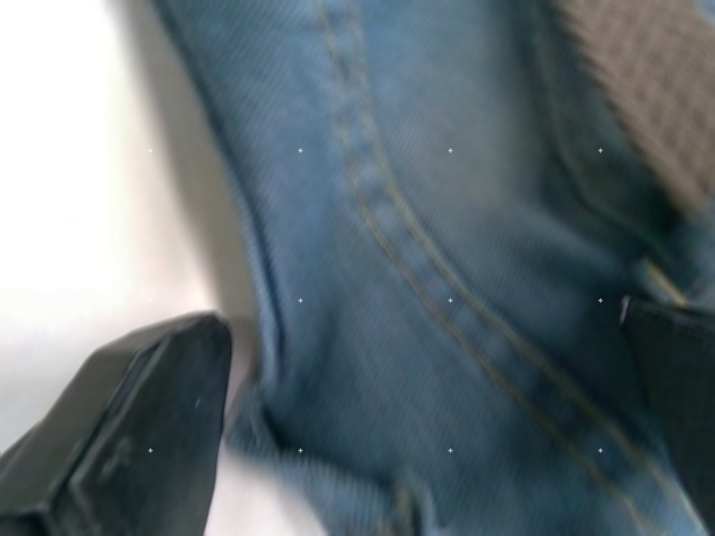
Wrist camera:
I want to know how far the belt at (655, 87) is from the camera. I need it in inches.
4.2 inches

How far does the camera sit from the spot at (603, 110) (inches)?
4.3 inches

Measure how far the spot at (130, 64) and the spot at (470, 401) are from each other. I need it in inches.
3.6 inches

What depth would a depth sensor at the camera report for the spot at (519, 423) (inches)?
3.9 inches

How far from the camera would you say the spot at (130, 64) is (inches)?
4.1 inches

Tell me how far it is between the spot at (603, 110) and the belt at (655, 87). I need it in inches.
0.4 inches

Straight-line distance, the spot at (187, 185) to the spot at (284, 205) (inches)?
0.8 inches

